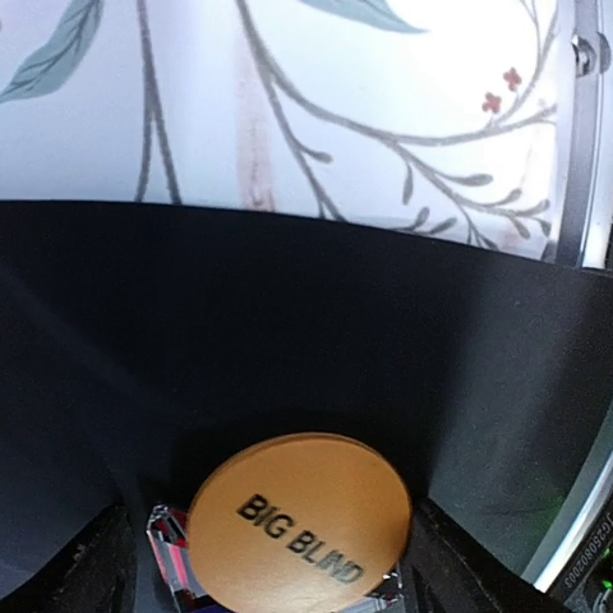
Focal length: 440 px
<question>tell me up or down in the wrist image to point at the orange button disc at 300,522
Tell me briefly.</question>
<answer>Go up to aim at the orange button disc at 300,522.</answer>
